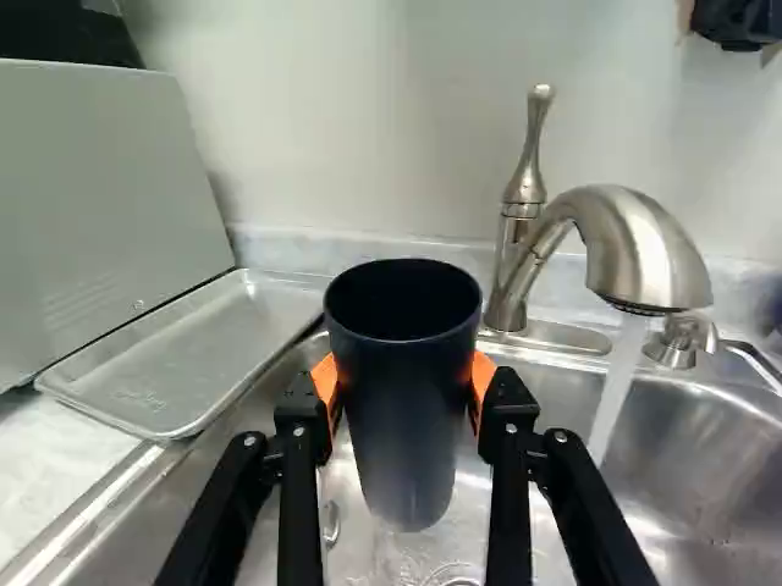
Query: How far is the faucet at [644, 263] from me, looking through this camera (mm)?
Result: 137 millimeters
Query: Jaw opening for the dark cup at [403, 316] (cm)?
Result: 6.0 centimeters
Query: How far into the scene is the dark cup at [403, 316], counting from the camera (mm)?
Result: 190 millimeters
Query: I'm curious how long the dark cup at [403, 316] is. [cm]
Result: 15.9 centimeters
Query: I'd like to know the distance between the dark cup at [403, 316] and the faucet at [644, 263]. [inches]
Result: 5.1 inches
